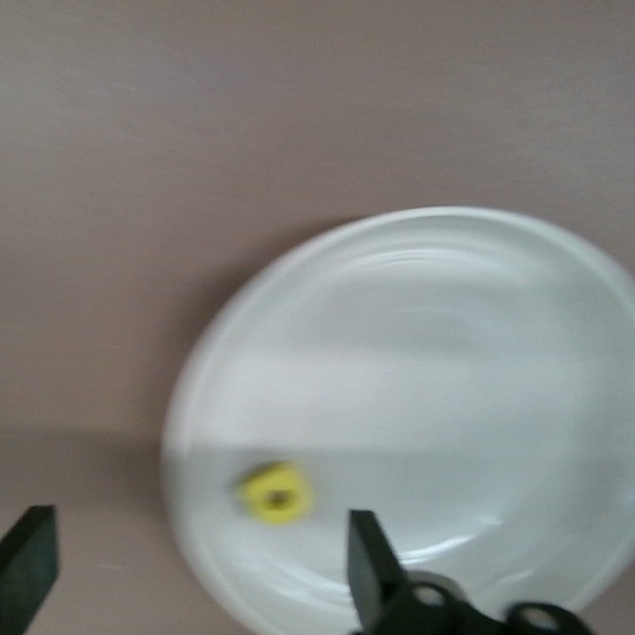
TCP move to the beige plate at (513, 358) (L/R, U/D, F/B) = right 12.3 centimetres / up 4.2 centimetres / forward 5.8 centimetres
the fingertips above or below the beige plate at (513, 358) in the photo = below
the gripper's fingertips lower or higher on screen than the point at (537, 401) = lower
